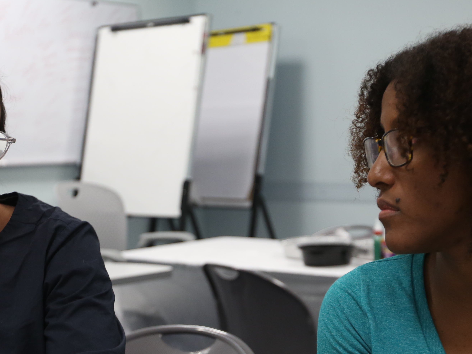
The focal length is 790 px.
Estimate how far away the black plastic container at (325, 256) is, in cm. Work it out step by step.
Edge pixels: (299, 248), (353, 247)
Actual size ≈ 20.2 cm
Size in pixels = √((353 - 299)² + (248 - 247)²) = 54 px
Depth = focal length · actual size / size in pixels = 790 · 20.2 / 54 = 295.5 cm
